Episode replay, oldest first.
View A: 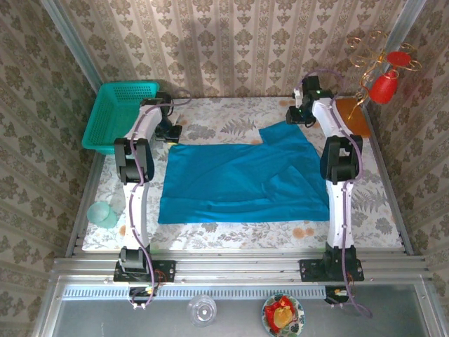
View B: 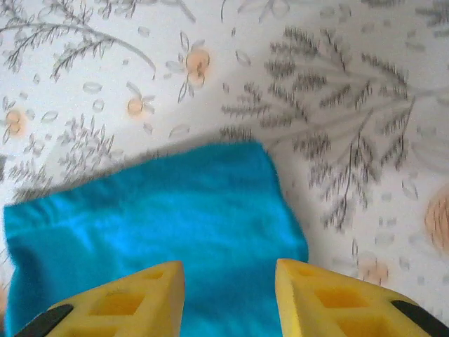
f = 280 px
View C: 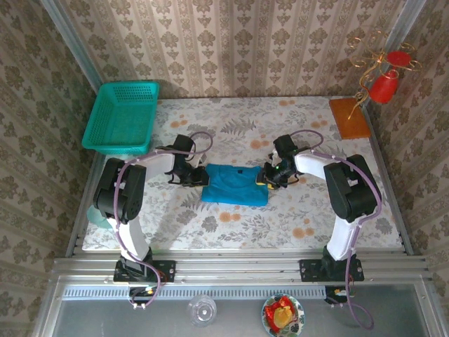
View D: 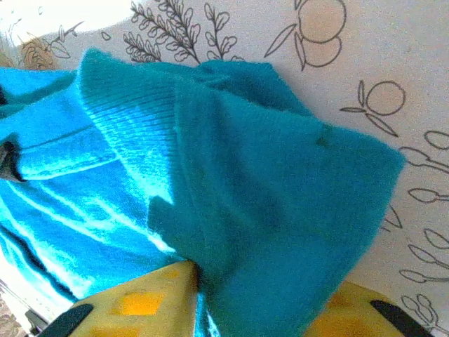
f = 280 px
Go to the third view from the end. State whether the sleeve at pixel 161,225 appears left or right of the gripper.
left
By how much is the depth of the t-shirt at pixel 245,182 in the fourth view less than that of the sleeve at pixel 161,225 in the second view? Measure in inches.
2.8 in
